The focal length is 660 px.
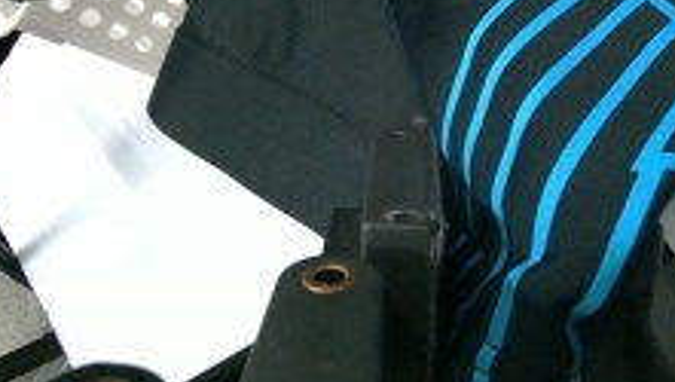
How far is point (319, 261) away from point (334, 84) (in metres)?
0.074

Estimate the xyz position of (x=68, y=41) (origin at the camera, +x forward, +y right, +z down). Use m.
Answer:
(0.322, -0.126, -0.071)

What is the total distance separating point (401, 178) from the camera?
0.087m

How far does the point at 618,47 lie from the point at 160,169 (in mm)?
293

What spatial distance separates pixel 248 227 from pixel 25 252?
176 millimetres

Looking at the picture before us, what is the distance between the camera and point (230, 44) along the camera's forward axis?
0.166 m

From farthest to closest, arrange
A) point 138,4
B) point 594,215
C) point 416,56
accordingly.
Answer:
point 138,4 > point 416,56 > point 594,215

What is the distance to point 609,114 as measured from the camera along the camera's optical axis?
0.082 metres

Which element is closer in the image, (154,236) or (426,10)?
(426,10)

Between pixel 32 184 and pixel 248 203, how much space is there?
0.188 meters

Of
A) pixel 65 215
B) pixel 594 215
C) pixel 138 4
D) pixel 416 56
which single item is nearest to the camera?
pixel 594 215

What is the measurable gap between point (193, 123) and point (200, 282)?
0.148 metres

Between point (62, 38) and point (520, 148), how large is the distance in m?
0.285

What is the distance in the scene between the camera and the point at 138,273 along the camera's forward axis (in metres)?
0.337

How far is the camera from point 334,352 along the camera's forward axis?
6.2cm

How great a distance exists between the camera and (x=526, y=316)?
8.1cm

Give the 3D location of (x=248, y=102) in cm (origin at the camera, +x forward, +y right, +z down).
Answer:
(16.5, -2.1, -2.2)

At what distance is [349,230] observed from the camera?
0.289 ft

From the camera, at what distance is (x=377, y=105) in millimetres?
134

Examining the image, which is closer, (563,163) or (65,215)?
(563,163)

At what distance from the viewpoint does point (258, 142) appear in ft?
0.541

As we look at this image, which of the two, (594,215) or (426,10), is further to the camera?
(426,10)

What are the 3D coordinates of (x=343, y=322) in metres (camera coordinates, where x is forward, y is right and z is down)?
(0.067, 0.001, 0.013)
